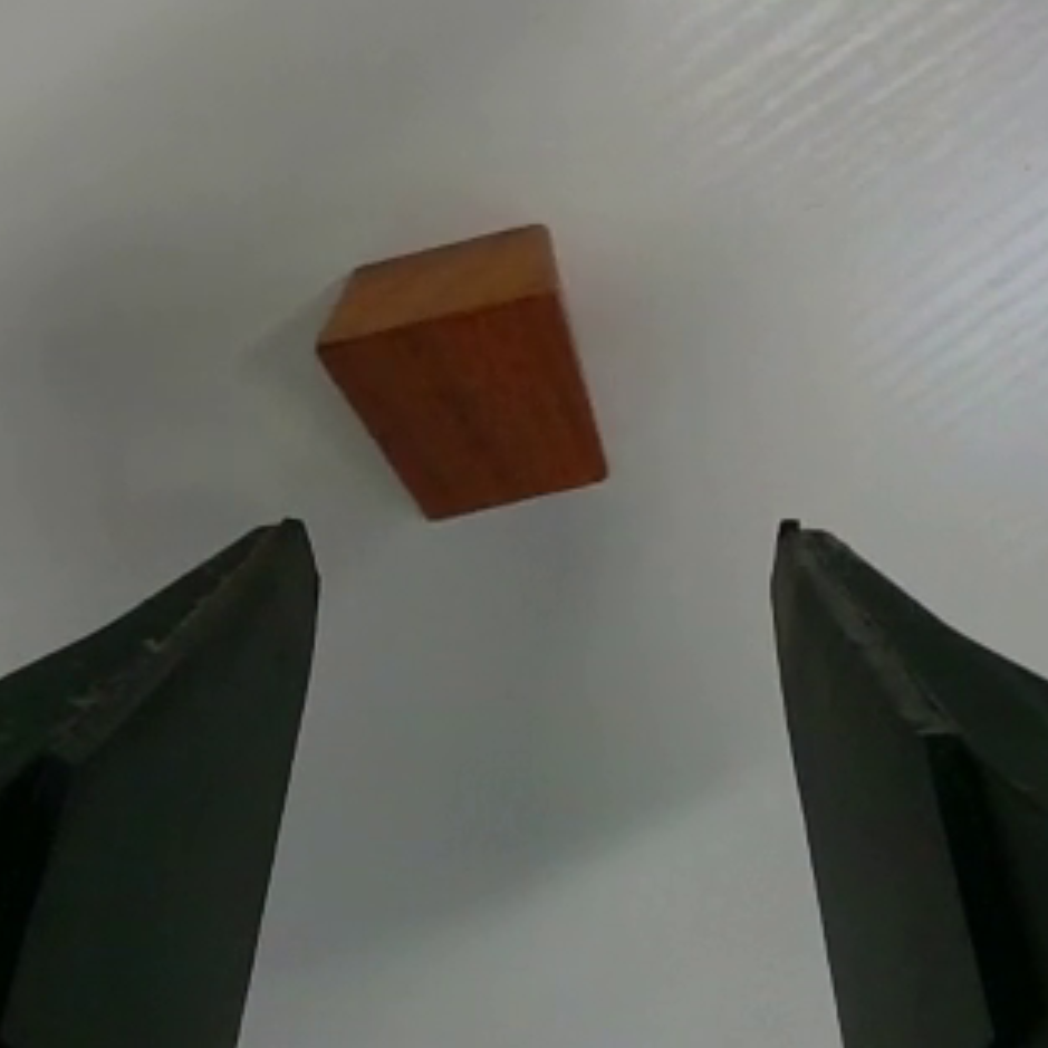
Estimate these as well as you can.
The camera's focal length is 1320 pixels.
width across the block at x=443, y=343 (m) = 0.029
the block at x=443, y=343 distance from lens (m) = 0.162
